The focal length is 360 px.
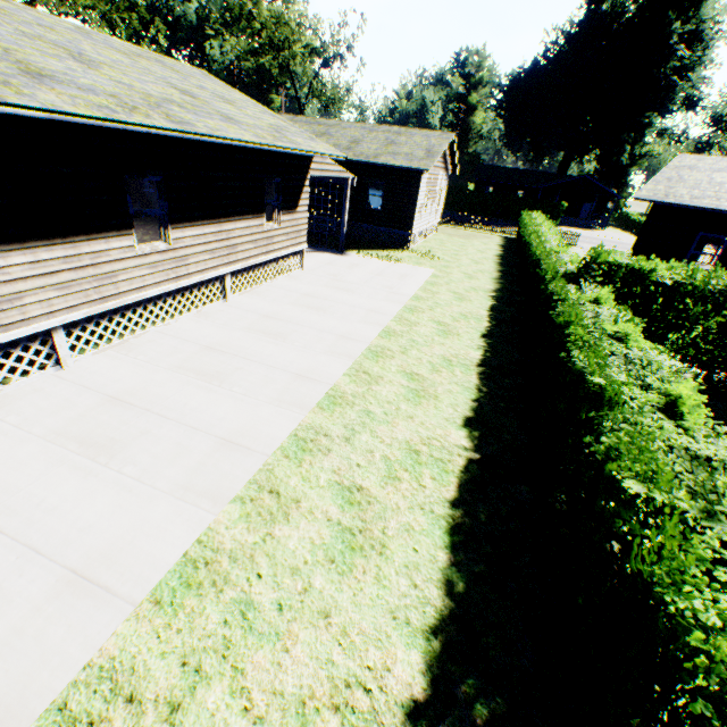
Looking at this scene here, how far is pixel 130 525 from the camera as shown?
15.2 ft

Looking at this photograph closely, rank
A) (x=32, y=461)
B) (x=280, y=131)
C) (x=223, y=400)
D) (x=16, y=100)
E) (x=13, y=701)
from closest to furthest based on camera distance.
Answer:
(x=13, y=701) < (x=16, y=100) < (x=32, y=461) < (x=223, y=400) < (x=280, y=131)

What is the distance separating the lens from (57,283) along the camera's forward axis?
6793mm

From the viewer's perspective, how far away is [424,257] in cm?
2070

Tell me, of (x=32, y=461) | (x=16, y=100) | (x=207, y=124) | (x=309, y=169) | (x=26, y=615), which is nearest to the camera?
(x=26, y=615)

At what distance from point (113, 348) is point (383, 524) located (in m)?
7.28

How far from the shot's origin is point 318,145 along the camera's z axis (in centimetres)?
1282

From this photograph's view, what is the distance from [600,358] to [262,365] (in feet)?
21.8

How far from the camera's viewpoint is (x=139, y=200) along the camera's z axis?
17.2m

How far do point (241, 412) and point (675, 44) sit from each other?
67.5 metres

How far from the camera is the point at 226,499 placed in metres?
5.13

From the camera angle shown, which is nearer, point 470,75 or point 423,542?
point 423,542

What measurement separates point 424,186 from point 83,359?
785 inches

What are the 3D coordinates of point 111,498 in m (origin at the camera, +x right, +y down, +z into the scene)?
(-3.41, 1.83, 4.93)

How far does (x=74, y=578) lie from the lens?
4000mm

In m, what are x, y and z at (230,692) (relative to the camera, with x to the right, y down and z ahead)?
(-1.22, 3.01, 3.33)

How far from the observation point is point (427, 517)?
5.29 m

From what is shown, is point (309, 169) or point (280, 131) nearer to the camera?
point (280, 131)

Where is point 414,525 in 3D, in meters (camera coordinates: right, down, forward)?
(0.71, 2.29, 5.14)

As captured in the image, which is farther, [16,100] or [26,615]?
[16,100]

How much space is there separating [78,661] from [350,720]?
8.45 feet

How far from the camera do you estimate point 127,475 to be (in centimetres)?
529

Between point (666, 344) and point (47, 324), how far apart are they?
604 inches
